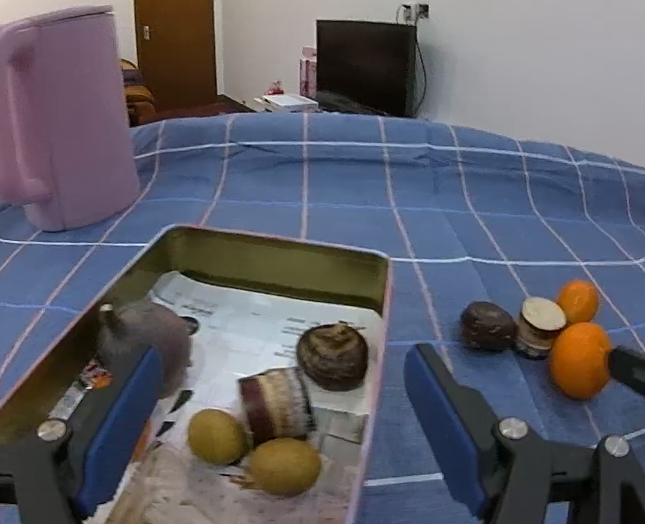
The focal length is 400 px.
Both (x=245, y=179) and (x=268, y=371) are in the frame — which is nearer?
(x=268, y=371)

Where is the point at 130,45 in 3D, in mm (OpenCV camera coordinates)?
(-1920, -2222, 3235)

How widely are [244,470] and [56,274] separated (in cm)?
22.1

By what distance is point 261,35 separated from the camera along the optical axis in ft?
9.460

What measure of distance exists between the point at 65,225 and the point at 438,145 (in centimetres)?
41.1

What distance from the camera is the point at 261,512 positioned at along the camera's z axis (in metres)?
0.142

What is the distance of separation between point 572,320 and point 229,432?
0.233 metres

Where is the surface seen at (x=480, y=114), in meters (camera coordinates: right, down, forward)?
(0.637, -0.574, 1.393)

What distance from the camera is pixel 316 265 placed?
0.247 meters

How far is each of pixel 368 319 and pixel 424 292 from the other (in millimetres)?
57

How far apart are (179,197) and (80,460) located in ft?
1.173

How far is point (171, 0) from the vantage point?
10.535 feet

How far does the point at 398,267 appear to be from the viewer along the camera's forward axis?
0.303m

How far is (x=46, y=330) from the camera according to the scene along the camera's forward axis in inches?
8.18

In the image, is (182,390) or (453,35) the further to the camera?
(453,35)

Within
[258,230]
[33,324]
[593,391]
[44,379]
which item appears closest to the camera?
[44,379]

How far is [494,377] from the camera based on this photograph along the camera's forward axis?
212 mm

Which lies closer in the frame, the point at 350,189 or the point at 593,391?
the point at 593,391

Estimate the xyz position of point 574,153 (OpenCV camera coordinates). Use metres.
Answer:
(0.346, -0.140, 0.439)

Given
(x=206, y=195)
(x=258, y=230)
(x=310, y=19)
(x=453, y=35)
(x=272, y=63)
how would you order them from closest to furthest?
(x=258, y=230), (x=206, y=195), (x=453, y=35), (x=310, y=19), (x=272, y=63)

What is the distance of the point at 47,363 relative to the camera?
14.6 centimetres

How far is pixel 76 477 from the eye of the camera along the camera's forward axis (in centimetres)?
5.7

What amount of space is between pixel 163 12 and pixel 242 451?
436.9 centimetres
